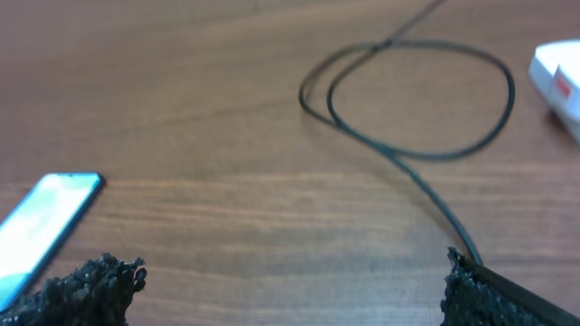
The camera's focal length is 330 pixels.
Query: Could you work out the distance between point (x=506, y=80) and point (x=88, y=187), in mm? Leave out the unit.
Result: 410
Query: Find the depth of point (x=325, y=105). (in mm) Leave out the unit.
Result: 340
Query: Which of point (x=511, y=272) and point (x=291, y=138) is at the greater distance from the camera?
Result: point (x=291, y=138)
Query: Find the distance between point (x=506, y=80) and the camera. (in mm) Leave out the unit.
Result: 310
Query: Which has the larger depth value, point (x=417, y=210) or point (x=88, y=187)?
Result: point (x=88, y=187)
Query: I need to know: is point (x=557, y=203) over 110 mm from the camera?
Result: yes
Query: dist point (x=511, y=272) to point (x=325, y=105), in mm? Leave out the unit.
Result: 214
